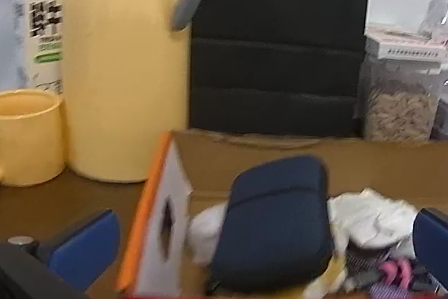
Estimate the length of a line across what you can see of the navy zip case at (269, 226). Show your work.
Actual size ≈ 6.7 cm
Edges: (219, 231), (329, 221)
Size in pixels = √((329 − 219)² + (231 − 221)²) = 110 px
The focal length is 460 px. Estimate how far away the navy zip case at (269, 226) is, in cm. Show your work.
Distance from the camera = focal length × actual size ÷ size in pixels = 460 × 6.7 ÷ 110 = 28.0 cm
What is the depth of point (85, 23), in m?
0.412
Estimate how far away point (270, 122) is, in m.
0.607
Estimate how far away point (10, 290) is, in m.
0.077
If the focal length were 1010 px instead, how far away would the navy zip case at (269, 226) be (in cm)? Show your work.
Distance from the camera = focal length × actual size ÷ size in pixels = 1010 × 6.7 ÷ 110 = 61.5 cm
